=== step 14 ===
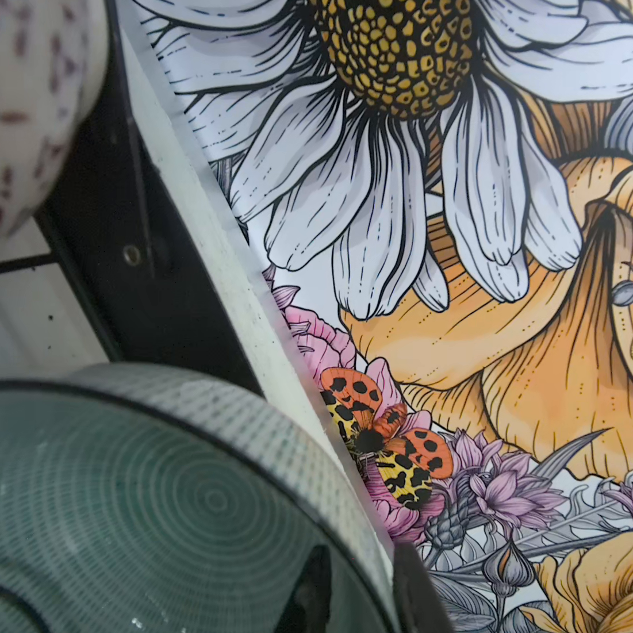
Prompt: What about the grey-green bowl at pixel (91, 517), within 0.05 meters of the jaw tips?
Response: No.

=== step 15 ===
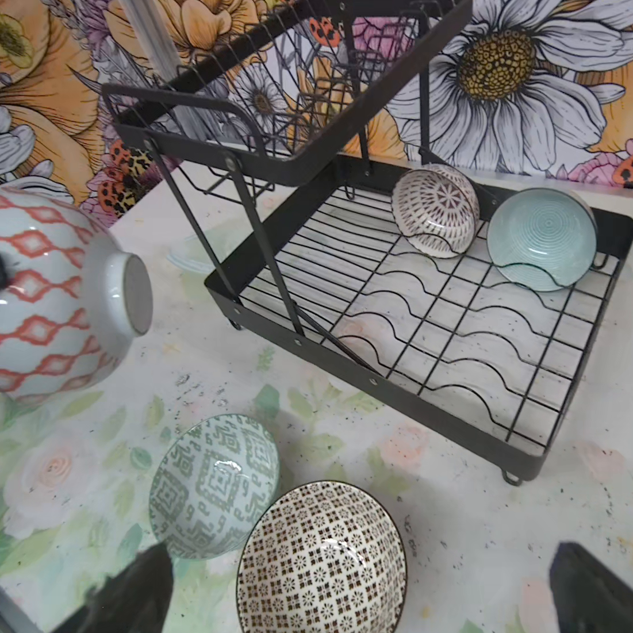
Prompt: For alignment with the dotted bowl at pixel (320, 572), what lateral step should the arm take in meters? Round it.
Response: 0.03 to the left

